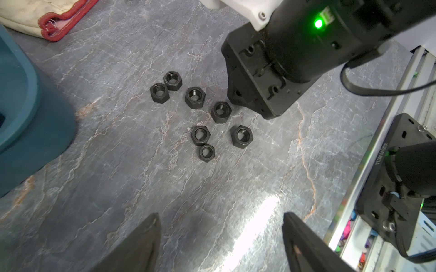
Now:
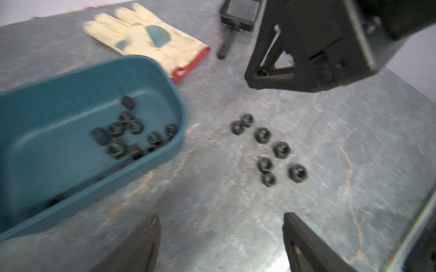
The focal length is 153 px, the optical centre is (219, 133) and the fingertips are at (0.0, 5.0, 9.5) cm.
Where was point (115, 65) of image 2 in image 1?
out of view
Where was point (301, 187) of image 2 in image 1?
[247, 152]
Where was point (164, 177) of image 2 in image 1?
[52, 184]
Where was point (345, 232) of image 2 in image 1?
[298, 191]
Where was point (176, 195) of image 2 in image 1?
[74, 204]
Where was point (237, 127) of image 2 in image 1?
[160, 92]
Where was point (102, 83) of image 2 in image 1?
out of view
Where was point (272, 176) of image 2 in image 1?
[210, 148]
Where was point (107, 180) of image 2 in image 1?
out of view
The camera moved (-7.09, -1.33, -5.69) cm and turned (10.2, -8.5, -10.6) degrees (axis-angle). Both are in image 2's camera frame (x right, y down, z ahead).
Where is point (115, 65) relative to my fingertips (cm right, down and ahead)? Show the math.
Match in image 1: out of view, so can't triangulate
Depth by eye ≈ 22.8 cm
Right of the camera ≈ -15.6 cm
Down from the camera ≈ -9.6 cm
From the fingertips = (right, down, depth) - fingertips = (-15.6, -9.6, 22.8) - (0.0, 5.0, 9.5) = (-15.6, -14.6, 13.3) cm
Is that point where the fingertips would close? no
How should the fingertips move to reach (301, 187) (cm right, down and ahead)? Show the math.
Match in image 1: (247, 152)
Lens distortion: small
With the camera's turn undone = (247, 152) rotated by (-10.2, 8.5, 10.6) degrees = (266, 189)
Disparity in x = 266 - 301 = -35 px
Pixels from centre = 266 - 219 = 47 px
Depth = (focal length * move right - pixels from centre * move ahead) / disparity = (153 * (-7.09) - 47 * (-5.69)) / (-35) = (-1084.77 - (-267.43)) / (-35) = -817.34 / (-35) = 23.4 cm
Right of the camera ≈ 12.5 cm
Down from the camera ≈ 7.7 cm
From the fingertips = (right, down, depth) - fingertips = (12.5, 7.7, 23.4) - (0.0, 5.0, 9.5) = (12.5, 2.7, 13.9) cm
Is that point where the fingertips would close? no
